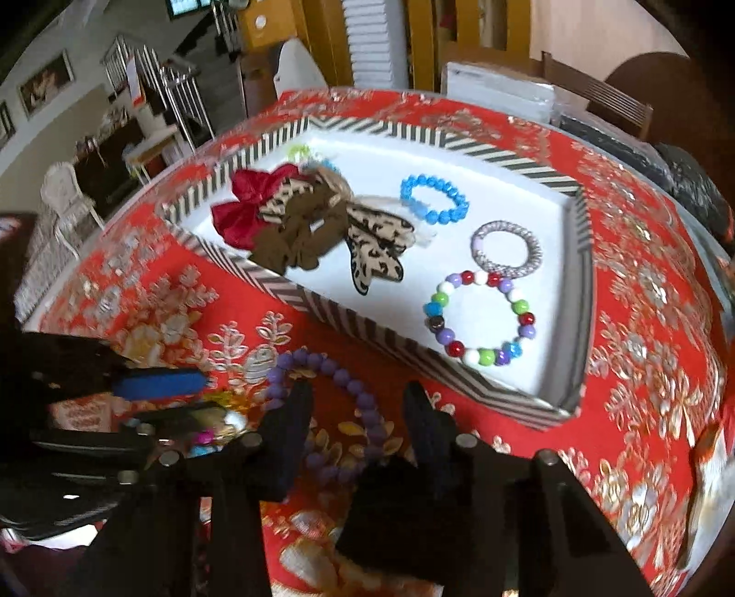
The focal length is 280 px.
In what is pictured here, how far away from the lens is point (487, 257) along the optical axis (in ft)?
0.596

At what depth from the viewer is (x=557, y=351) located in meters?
0.135

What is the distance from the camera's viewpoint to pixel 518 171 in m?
0.215

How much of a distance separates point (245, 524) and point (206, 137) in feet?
8.671

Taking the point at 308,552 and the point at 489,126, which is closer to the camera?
the point at 308,552

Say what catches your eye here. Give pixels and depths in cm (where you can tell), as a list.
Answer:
- silver ring bracelet (507, 248)
- purple bead bracelet (348, 391)
- blue bracelet (434, 199)
- white glove (709, 487)
- multicolour bead bracelet (483, 316)
- striped tray (572, 294): 14.6 cm

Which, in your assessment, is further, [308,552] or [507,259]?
[507,259]

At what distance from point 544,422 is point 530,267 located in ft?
0.378

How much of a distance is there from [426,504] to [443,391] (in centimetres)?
6.4

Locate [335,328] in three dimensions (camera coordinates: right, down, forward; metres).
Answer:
(-0.011, 0.008, 0.163)

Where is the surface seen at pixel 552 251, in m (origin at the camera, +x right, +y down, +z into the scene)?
(0.159, -0.050, 0.181)

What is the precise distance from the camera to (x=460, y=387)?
0.128 metres

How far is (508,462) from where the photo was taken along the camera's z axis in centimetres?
6.7

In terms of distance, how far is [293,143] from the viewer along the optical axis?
30.0 cm

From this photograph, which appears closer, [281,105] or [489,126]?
[489,126]

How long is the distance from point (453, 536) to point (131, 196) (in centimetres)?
355.1

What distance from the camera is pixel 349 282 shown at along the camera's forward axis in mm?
184

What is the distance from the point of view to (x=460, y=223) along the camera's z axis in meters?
0.204
